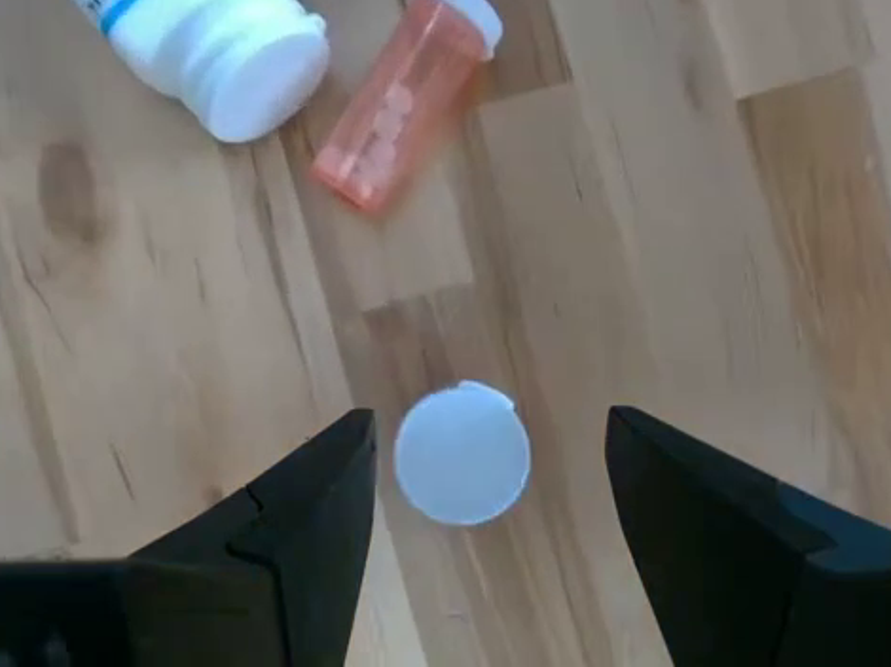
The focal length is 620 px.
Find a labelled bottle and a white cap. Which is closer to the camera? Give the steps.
Labelled bottle: at (444, 38), depth: about 16.4 cm
White cap: at (461, 459), depth: about 11.8 cm
Depths: 11.8 < 16.4
Closer: white cap
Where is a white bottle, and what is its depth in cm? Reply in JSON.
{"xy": [222, 42], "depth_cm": 14.5}
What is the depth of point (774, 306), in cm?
18.0
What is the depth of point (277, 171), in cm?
18.1
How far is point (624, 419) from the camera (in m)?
0.101
